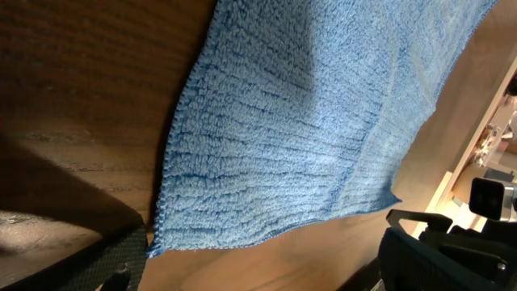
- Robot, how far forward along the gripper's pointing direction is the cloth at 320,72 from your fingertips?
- approximately 6.0 cm
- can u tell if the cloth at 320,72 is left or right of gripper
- right
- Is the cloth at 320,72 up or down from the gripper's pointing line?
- up
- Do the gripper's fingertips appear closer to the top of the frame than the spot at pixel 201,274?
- yes
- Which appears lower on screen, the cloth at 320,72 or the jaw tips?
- the jaw tips
